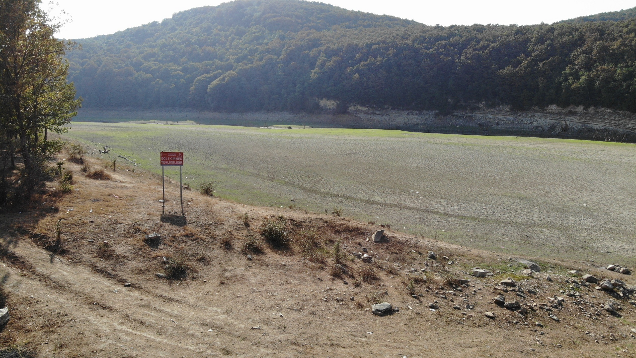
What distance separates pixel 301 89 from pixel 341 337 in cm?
6246

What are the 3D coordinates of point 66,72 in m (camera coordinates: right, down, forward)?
(-9.50, -4.02, 14.23)

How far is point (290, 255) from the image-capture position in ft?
29.6

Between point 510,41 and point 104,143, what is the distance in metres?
48.8

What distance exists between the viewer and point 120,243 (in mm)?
8312

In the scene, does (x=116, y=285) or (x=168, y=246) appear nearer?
(x=116, y=285)

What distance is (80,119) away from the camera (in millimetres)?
71625

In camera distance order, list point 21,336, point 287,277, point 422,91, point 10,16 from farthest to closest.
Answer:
1. point 422,91
2. point 10,16
3. point 287,277
4. point 21,336

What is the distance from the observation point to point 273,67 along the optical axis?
77.7 m

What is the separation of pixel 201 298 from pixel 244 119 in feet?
204

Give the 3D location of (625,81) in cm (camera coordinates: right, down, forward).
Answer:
(2933, -927, 3597)

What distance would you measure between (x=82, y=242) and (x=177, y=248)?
195 cm

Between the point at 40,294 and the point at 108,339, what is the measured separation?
5.92 feet

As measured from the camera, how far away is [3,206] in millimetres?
9328

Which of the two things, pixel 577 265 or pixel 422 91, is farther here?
pixel 422 91

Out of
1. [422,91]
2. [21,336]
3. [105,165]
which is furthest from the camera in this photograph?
[422,91]

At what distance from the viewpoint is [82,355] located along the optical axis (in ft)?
15.3

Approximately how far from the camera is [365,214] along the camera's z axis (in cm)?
1328

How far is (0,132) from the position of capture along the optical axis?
36.8ft

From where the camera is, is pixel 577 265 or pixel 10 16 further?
pixel 10 16

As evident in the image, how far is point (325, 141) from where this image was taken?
100.0 ft

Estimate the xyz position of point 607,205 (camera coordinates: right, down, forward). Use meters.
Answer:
(10.58, 0.95, 13.76)

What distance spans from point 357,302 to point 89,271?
500 centimetres
